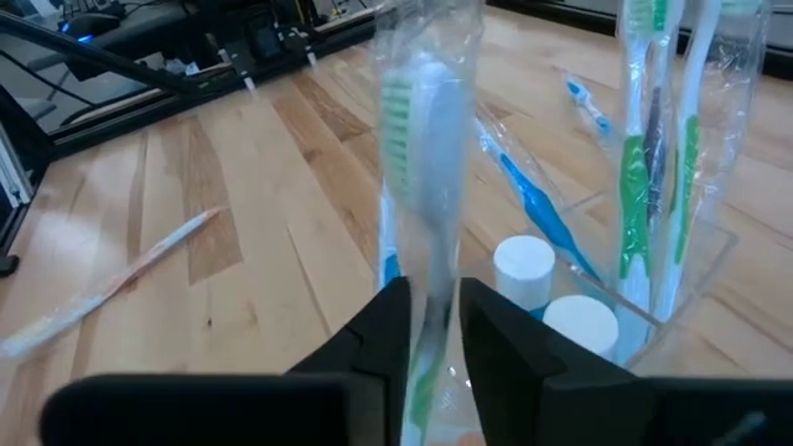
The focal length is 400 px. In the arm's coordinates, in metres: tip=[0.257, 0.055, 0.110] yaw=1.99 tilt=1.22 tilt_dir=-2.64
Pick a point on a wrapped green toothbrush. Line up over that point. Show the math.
Wrapped green toothbrush: at (425, 118)
Going straight down, the gripper lands at: (435, 292)
Error right in the image ≈ 0.007 m, ignoring height (the point only appears left of the landing spot because of the viewpoint)
Error up in the image ≈ 0.010 m
Image right, in the arm's axes = (cos(yaw), sin(yaw)) = (cos(1.99), sin(1.99)) = (-0.407, 0.913)
Image up, in the arm's axes = (-sin(yaw), cos(yaw)) = (-0.913, -0.407)
Move = error right × image right + error up × image up = 0.007 × (-0.407, 0.913) + 0.010 × (-0.913, -0.407) = (-0.012, 0.002) m
New position = tip + move = (0.257, 0.055) + (-0.012, 0.002) = (0.245, 0.057) m
Length of the move = √((-0.012)² + 0.002²) = 0.012 m
Lined up before moving (within 0.02 m)? 0.012 < 0.02, so yes
